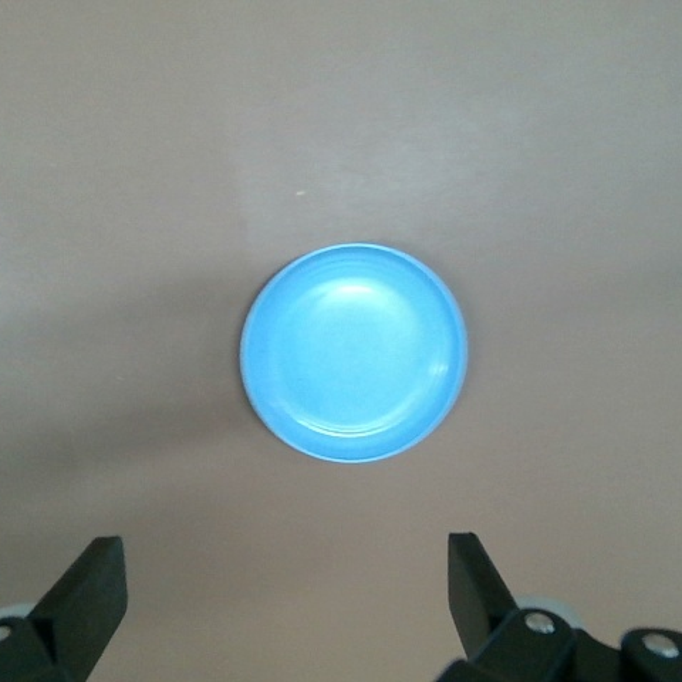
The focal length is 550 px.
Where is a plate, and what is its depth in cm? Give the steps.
Location: (354, 354)
Opposite edges: (240, 353), (468, 353)
Size in pixels = 468 - 240 = 228 px
True size: about 20.1 cm
Depth = focal length * true size / size in pixels = 550 * 20.1 / 228 = 48.5 cm
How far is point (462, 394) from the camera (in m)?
0.520
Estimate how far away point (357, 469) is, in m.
0.528
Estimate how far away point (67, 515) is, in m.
0.519
